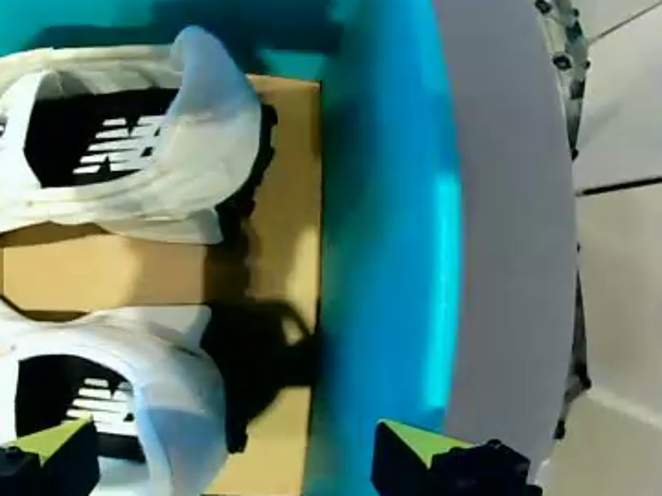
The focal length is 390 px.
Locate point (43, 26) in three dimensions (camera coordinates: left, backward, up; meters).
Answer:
(0.140, -0.138, 0.124)

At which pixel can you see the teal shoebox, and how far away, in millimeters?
(412, 195), 123 millimeters

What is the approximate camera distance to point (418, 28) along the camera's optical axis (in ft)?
0.36

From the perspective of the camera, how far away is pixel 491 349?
273 mm

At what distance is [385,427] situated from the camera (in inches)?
4.02

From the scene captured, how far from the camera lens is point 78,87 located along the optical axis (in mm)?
149

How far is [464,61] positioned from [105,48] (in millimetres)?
262

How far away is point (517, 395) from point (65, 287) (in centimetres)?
34.5

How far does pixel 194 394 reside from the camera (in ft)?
0.43

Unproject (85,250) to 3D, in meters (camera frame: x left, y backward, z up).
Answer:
(0.147, -0.202, 0.000)

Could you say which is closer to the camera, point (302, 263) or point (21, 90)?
point (21, 90)

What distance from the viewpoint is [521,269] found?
28.2cm

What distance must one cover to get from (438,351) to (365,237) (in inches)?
2.72

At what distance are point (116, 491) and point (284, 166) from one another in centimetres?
19.9

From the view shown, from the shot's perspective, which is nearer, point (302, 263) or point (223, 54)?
point (223, 54)

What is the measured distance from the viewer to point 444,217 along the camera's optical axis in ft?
0.35

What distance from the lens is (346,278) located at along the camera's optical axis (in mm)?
187

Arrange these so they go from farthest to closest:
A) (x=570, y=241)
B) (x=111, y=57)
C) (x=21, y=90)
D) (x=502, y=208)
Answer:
(x=570, y=241), (x=502, y=208), (x=111, y=57), (x=21, y=90)
